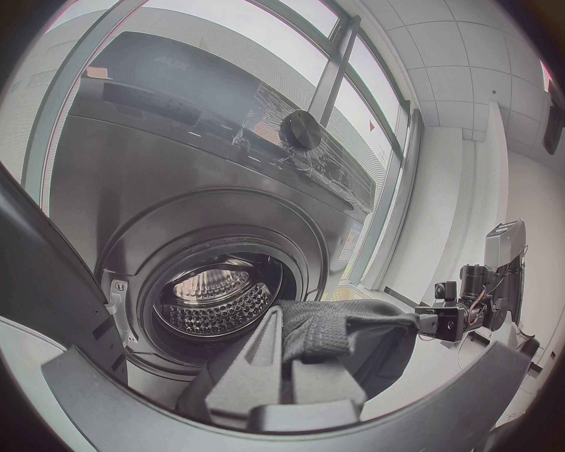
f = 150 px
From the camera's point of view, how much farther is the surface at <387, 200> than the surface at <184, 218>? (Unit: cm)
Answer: 160.3 cm
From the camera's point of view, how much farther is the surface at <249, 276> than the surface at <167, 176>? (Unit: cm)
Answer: 47.0 cm
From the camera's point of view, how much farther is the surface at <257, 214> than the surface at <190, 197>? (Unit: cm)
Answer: 5.8 cm
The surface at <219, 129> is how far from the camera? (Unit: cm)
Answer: 14.4 cm
